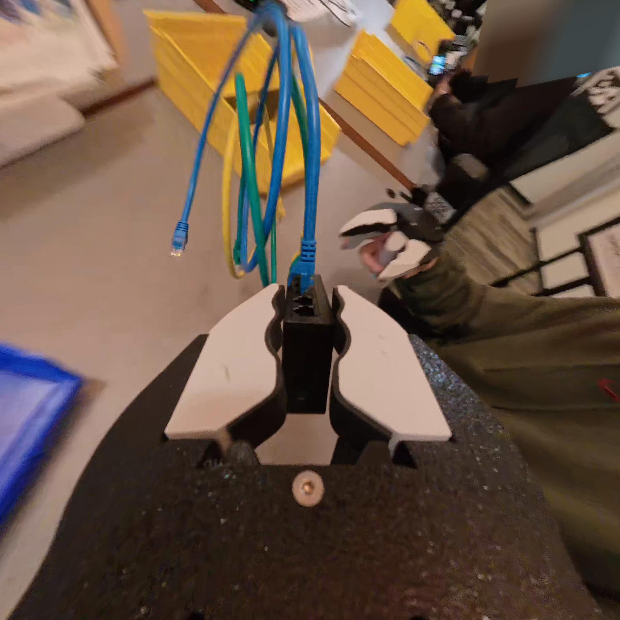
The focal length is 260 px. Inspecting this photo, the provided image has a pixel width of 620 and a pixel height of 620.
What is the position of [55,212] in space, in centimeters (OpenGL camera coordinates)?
(-32.8, 12.5, -33.5)

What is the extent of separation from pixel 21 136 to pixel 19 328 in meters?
0.266

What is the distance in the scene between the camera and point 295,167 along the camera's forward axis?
49.1 centimetres

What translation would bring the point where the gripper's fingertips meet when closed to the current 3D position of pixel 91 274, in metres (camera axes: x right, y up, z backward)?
(-0.276, 0.035, -0.186)

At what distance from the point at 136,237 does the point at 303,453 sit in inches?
15.35

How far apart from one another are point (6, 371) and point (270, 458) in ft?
0.985

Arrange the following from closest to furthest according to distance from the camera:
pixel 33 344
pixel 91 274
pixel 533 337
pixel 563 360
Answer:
pixel 33 344, pixel 91 274, pixel 563 360, pixel 533 337

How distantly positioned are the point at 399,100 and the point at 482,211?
2.725 metres

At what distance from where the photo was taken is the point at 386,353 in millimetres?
85

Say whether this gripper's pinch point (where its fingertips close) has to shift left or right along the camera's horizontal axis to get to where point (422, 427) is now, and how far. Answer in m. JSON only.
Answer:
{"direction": "right", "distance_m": 0.028}

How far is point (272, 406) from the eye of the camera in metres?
0.070

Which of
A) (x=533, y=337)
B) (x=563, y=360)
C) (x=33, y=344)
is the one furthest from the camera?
(x=533, y=337)

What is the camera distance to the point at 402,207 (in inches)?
14.24

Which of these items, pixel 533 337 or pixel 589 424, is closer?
pixel 589 424

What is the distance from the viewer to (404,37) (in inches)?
47.31

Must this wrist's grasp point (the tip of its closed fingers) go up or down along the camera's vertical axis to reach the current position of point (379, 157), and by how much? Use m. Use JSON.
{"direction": "up", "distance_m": 0.428}

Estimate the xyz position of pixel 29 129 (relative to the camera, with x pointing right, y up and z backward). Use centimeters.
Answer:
(-37.8, 24.4, -35.1)

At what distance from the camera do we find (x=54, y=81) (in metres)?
0.284

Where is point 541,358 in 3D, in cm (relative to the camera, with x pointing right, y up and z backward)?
(33.0, -6.9, -37.2)

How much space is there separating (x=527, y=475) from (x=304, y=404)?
0.288 ft

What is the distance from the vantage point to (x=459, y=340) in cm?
51.2

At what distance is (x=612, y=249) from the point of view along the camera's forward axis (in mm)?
632

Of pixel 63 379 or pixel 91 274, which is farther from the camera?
pixel 91 274

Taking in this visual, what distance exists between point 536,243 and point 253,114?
13.148 feet

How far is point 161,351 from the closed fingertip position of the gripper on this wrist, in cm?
27.8

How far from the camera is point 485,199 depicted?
302.5cm
